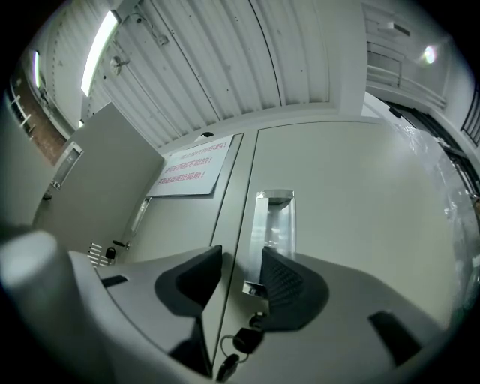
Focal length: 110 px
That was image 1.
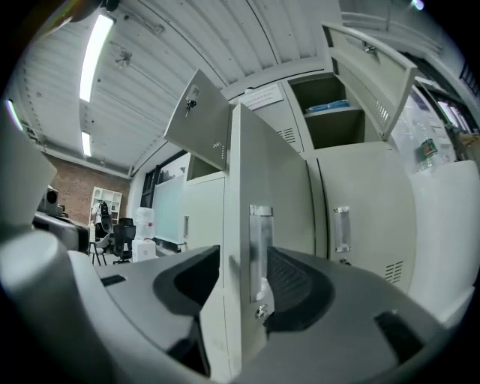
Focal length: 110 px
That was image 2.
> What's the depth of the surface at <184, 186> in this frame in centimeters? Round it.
57
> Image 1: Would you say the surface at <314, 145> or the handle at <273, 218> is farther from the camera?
surface at <314, 145>
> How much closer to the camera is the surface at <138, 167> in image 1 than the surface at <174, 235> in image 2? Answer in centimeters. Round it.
153
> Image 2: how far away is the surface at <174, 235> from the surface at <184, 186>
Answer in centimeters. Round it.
172
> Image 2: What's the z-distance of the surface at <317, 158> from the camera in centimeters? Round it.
29
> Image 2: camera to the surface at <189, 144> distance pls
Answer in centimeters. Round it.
30
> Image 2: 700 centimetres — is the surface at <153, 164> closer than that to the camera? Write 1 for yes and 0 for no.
1
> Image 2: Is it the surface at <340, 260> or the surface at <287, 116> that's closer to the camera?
surface at <340, 260>
